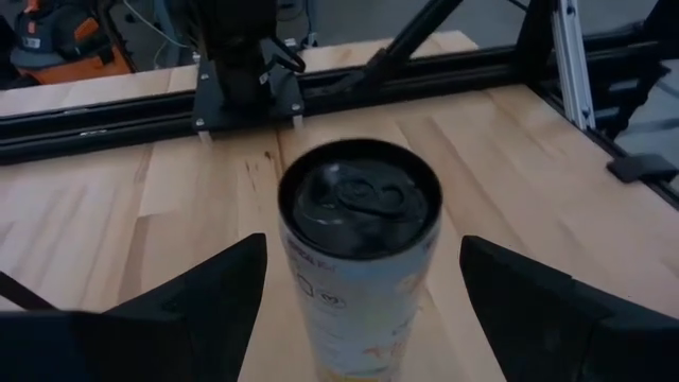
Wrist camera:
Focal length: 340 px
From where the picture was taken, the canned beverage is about 5 inches away.
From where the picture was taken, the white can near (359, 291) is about 4 inches away.
